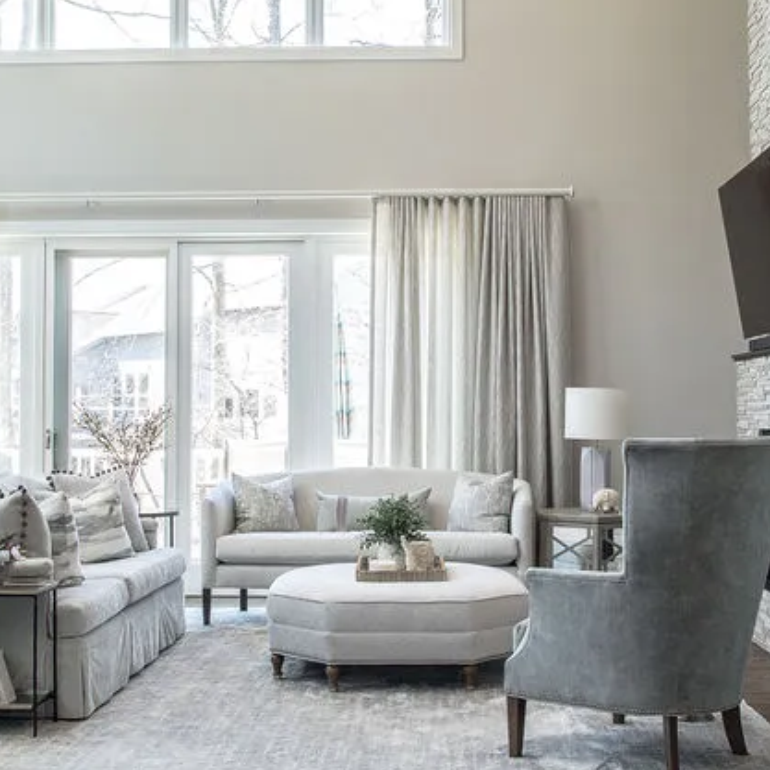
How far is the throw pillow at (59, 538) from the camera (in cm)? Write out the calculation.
Edge pixels: (52, 491), (73, 583)
Real span ≈ 39.2 cm
Span in the image = √((73 - 52)² + (583 - 491)²) = 94 px
Focal length ≈ 1100 px
Distance = focal length · real span / span in the image = 1100 · 39.2 / 94 = 458.7 cm
